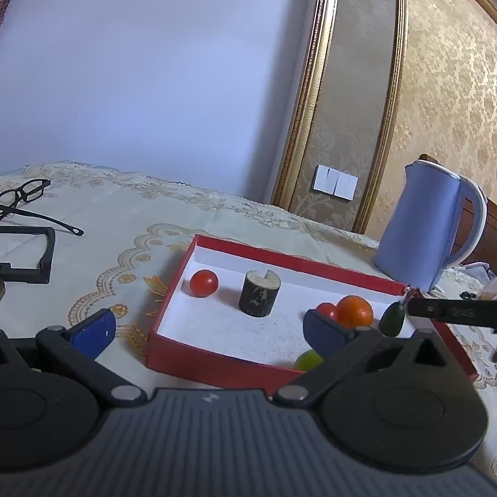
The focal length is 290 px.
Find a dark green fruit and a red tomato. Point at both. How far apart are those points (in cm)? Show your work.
Dark green fruit: at (393, 318), depth: about 26.5 cm
Red tomato: at (204, 282), depth: about 27.0 cm
Offset in the image plane: about 21.8 cm
Depth offset = 27.0 - 26.5 = 0.5 cm
Straight-line distance = sqrt(offset in the image plane^2 + depth offset^2) = sqrt(21.8^2 + 0.5^2) = 21.8 cm
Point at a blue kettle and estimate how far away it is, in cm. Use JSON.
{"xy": [416, 242], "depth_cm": 41.2}
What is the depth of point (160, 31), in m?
0.793
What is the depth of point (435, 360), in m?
0.061
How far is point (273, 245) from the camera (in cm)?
46.5
